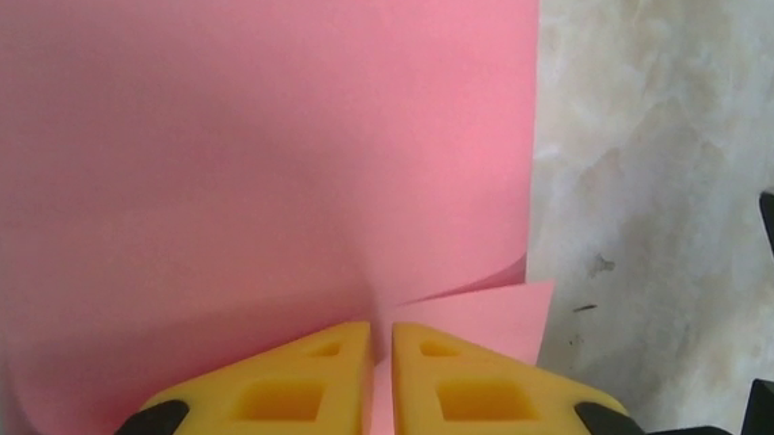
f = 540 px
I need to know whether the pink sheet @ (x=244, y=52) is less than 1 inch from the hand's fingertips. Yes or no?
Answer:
No.
